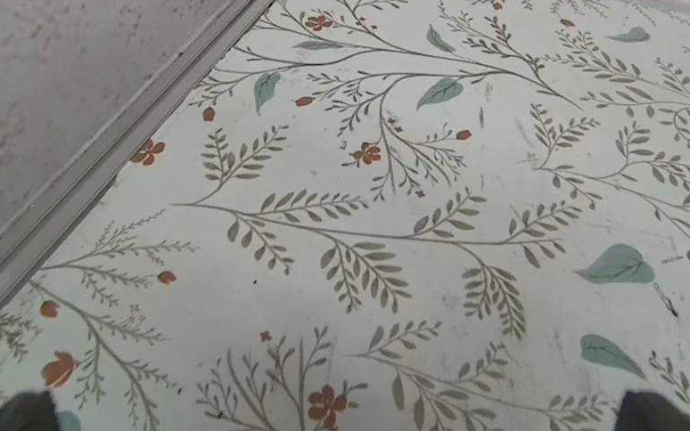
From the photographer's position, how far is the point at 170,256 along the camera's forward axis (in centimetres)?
25.7

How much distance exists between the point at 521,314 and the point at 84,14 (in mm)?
261

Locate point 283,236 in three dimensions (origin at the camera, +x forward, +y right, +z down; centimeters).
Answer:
(26.5, -2.7, 0.6)

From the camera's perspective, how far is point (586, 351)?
23.9 centimetres

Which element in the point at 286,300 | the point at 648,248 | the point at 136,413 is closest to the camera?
the point at 136,413

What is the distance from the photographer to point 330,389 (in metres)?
0.227

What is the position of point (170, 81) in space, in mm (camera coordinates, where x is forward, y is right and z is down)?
(356, -107, -78)

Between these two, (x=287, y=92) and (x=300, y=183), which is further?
(x=287, y=92)

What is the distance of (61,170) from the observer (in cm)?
33.8

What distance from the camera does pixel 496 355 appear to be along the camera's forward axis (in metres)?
0.236

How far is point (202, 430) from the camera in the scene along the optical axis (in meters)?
0.218

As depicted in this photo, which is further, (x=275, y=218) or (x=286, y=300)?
(x=275, y=218)

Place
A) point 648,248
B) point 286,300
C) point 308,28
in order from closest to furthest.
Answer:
1. point 286,300
2. point 648,248
3. point 308,28

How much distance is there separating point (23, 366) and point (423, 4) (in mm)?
283

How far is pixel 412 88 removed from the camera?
0.324 m

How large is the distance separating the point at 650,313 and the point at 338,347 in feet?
0.405

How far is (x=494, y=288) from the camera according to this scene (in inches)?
9.96

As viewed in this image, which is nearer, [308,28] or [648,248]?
[648,248]

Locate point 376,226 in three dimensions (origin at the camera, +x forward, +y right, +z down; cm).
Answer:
(26.9, 1.3, 0.2)

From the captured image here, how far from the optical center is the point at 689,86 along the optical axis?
33.1 cm

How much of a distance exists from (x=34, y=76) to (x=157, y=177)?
8.9cm

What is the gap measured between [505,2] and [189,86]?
210 millimetres

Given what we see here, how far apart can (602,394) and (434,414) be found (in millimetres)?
61
